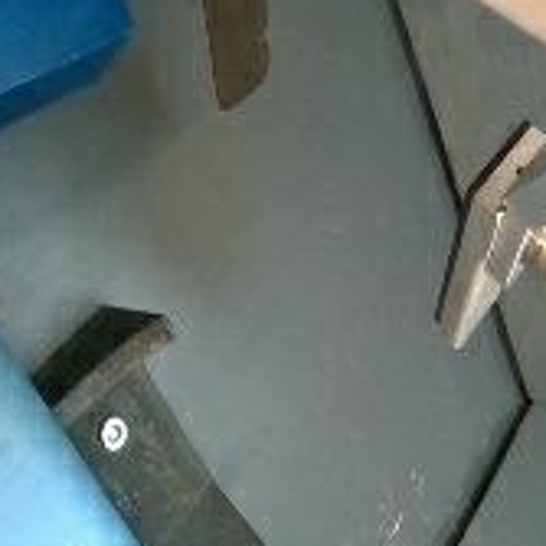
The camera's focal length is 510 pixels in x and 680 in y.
- I'd like the distance from the camera to the point at (x=514, y=537). (in centimetres) Write numbers in words.
- Thirty-two centimetres.
- Does the point at (x=524, y=282) sit beyond the 50 centimetres mark from the camera? (yes/no)
- No.
- What's the 3D distance the point at (x=158, y=230) to the point at (x=178, y=416), in centimetres? Write numbers in words.
- Six centimetres.
- Let me know whether the point at (x=178, y=416) is farther from the camera than 10 centimetres. (yes/no)
- Yes.
- Find the depth of the point at (x=158, y=230). (in centimetres) Write numbers in words.
- Twenty-three centimetres.
- Which one's nearer, the point at (x=279, y=31) or the point at (x=116, y=129)?
- The point at (x=116, y=129).
- Measure how far the point at (x=109, y=384) and the point at (x=279, y=31) are from each other. (in centimetres) Write numbers in words.
- Seventeen centimetres.
